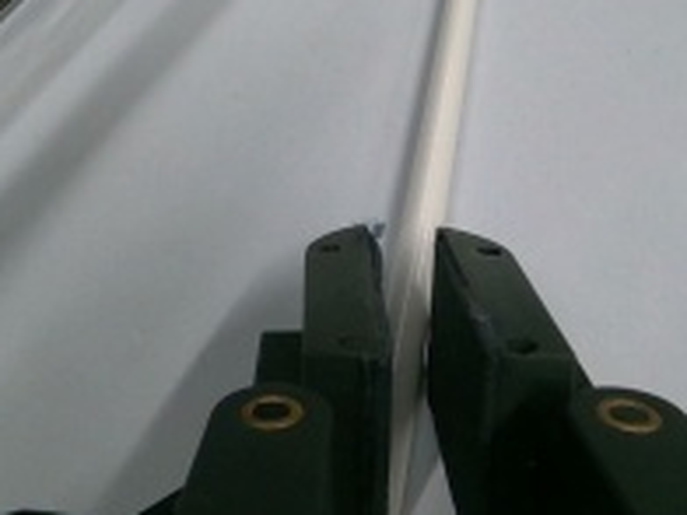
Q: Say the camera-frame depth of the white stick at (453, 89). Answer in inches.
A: 5.3
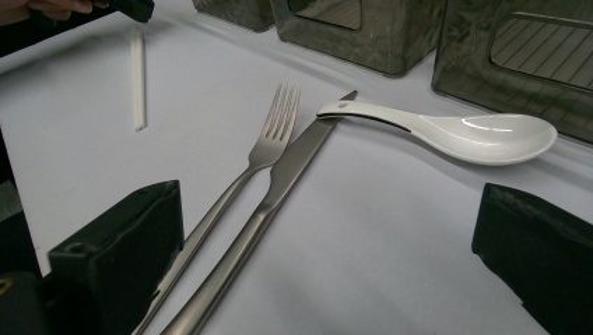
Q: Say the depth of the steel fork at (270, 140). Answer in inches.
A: 8.4
